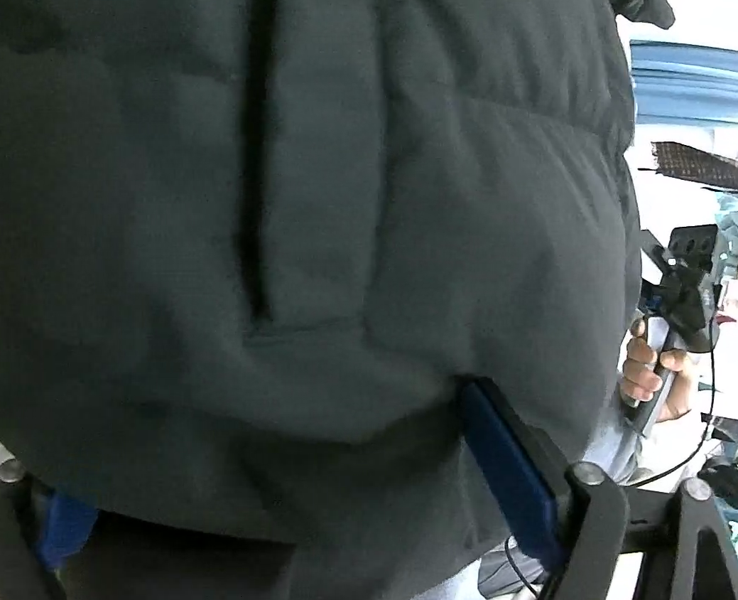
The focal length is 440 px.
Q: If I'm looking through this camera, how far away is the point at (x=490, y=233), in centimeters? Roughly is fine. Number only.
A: 11
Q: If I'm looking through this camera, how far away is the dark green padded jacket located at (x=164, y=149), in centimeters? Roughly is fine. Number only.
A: 6
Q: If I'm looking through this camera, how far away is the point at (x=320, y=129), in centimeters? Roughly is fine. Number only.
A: 8
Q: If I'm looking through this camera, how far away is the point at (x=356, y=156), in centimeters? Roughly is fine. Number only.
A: 9
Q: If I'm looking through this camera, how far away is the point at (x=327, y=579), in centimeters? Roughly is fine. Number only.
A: 9
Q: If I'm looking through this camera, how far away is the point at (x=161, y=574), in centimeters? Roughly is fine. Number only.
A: 8
